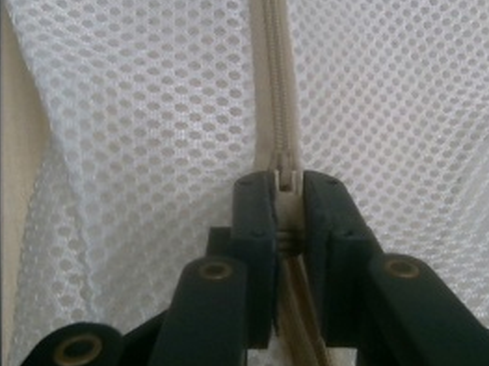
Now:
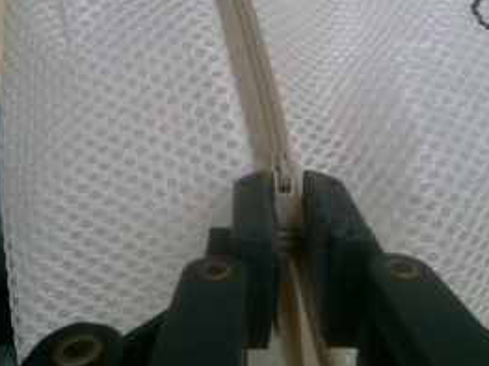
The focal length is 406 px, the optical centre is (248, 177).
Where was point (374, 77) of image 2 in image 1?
out of view
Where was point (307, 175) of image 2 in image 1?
on the gripper
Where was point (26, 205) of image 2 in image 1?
moved
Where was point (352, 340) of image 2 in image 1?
on the gripper
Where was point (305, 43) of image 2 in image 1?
hidden
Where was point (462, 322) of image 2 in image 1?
on the gripper
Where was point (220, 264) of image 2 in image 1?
on the gripper
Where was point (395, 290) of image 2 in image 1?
on the gripper
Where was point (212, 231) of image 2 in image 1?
on the gripper
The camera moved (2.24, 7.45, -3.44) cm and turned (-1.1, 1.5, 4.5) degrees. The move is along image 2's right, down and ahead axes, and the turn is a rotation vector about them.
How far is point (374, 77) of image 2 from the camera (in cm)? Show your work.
Same point in image 1: out of view, so can't triangulate
Estimated depth ≈ 12.2 cm
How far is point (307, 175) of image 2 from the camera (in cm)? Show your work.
Same point in image 1: it moves with the camera, so can't triangulate
Estimated depth ≈ 9.7 cm
